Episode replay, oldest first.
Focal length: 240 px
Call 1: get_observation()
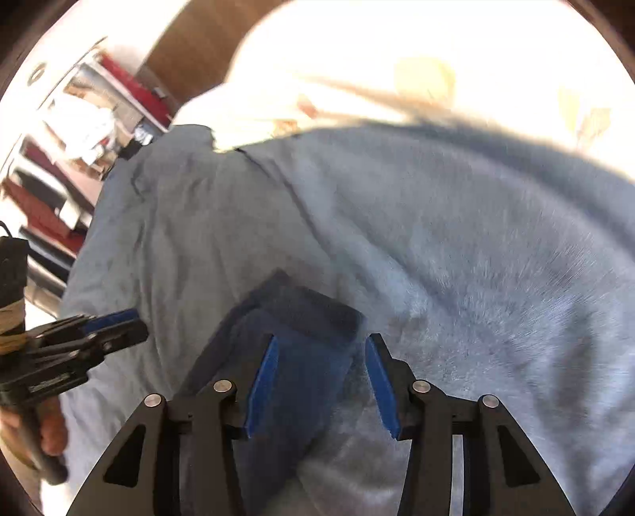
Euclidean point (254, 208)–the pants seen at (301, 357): 6.0 inches
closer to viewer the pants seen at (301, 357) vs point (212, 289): the pants seen at (301, 357)
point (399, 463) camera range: 4.2 inches
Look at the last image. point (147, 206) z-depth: 17.1 inches
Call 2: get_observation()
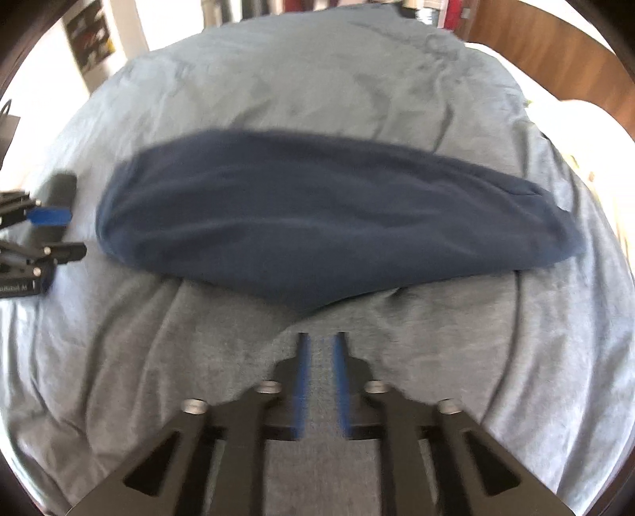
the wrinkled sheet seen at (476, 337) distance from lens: 6.3 inches
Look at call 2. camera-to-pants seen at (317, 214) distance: 7.3 inches
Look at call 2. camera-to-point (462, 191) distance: 7.7 inches
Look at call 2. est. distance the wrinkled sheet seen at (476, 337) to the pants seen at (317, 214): 6.2 inches
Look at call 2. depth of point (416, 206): 7.2 inches
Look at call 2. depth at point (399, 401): 2.7 inches
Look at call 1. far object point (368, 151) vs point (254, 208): point (254, 208)
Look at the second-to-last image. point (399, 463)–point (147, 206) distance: 23.9 inches
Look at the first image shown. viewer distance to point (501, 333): 4.0 inches
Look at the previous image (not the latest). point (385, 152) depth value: 6.3 inches
